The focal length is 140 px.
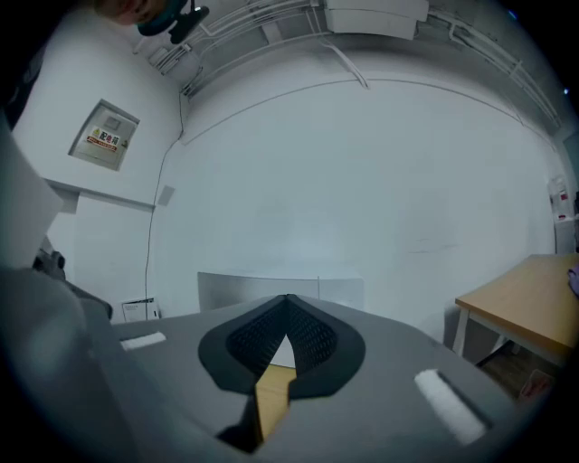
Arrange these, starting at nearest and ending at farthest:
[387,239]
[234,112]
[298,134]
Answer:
[387,239] < [298,134] < [234,112]

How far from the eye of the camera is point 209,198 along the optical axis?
84.0cm

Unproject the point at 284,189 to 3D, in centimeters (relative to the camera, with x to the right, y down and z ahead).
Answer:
(-0.9, -20.0, 68.1)

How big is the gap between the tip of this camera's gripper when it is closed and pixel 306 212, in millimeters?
548

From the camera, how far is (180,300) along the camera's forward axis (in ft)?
2.607

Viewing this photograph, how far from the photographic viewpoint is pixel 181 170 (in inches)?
41.11

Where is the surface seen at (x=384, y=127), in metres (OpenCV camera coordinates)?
(0.552, -0.565, 0.561)

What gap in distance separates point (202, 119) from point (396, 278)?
208.6cm

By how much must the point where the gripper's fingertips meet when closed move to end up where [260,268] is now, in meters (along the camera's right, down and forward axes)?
(-0.122, 0.142, 0.547)

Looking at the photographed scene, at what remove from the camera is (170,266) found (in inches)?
34.50

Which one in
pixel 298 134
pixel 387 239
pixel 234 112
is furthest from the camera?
pixel 234 112

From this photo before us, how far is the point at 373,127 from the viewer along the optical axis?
0.582m

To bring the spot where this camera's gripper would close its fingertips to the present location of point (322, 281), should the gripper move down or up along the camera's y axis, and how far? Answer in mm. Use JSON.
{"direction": "down", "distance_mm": 58}

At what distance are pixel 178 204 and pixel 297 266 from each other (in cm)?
107.4

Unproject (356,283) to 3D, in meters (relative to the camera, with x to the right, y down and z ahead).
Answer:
(0.143, 0.112, 0.248)

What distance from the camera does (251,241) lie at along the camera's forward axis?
2.264 ft

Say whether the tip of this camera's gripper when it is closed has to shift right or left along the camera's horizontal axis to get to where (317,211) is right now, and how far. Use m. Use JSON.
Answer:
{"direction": "right", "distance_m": 0.148}

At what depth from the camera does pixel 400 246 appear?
48.3cm

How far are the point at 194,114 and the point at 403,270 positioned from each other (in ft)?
8.092

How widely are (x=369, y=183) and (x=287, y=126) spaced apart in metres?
0.610

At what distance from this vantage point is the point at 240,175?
787 millimetres

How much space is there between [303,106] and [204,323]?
3.693 feet

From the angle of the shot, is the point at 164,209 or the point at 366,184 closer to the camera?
the point at 366,184

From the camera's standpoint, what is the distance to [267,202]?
0.699 metres

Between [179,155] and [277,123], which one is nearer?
[277,123]

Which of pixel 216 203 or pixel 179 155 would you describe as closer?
pixel 216 203

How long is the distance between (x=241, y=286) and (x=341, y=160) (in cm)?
68.8
